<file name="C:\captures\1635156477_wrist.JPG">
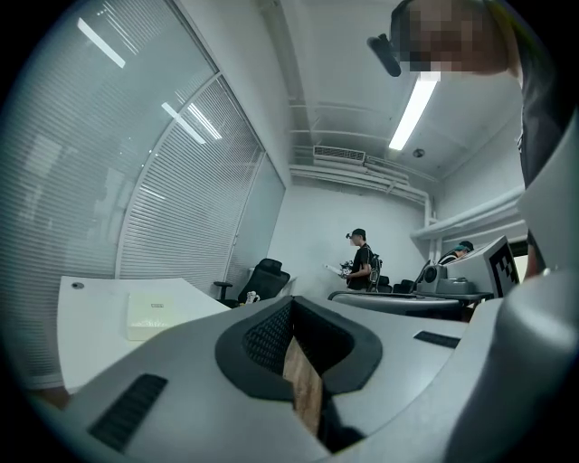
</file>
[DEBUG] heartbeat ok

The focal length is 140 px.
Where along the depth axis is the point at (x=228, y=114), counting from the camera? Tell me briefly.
Looks like 930mm.

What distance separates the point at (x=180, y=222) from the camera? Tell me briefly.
Its depth is about 830mm.

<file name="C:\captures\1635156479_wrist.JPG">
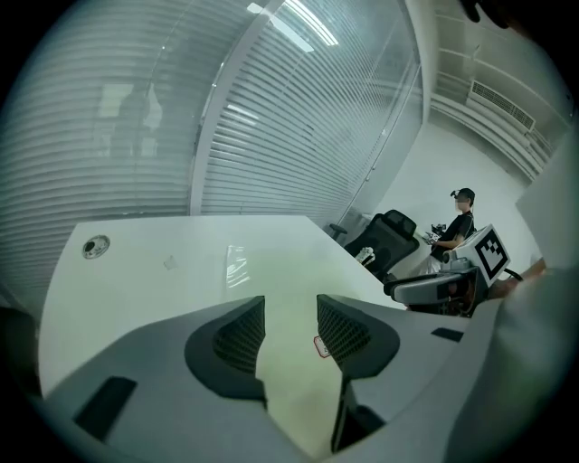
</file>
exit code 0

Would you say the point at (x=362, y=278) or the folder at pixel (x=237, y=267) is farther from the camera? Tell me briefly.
The point at (x=362, y=278) is further.

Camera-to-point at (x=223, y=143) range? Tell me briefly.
The depth is 310mm.

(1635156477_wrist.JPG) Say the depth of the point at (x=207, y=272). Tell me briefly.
Close to 1173mm.

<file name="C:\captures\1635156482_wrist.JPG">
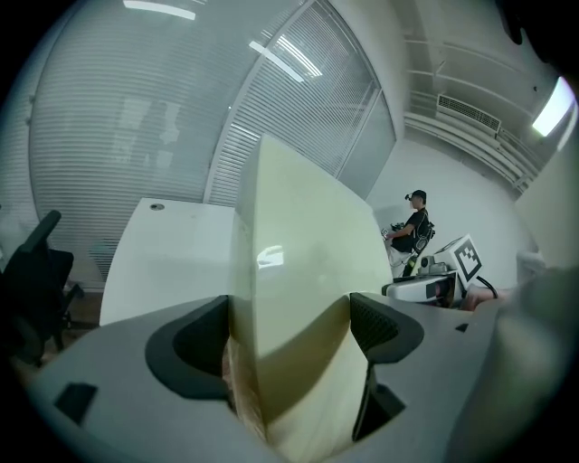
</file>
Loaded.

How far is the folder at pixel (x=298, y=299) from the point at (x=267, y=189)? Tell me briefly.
Around 80mm.

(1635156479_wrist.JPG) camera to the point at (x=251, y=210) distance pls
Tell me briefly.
Maybe 525mm.

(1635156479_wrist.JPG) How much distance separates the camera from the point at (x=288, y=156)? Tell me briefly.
It's 468mm away.

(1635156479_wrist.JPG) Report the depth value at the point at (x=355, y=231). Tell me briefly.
Somewhere near 1574mm.

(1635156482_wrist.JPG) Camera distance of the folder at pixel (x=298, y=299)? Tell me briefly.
The camera is 84mm from the folder at pixel (x=298, y=299).

